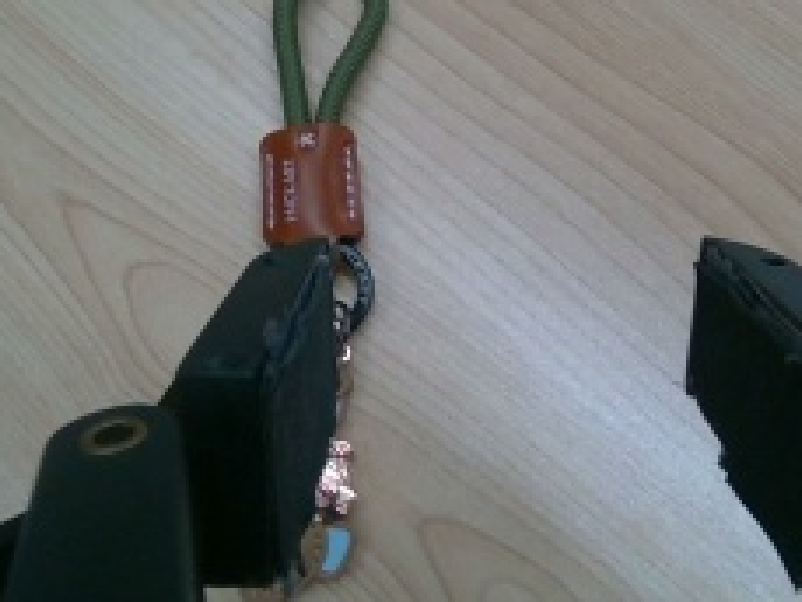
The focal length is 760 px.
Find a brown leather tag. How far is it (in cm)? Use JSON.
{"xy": [309, 155], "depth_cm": 19.7}
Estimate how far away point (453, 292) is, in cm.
19.7
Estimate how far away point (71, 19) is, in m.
0.23
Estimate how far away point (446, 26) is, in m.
0.23
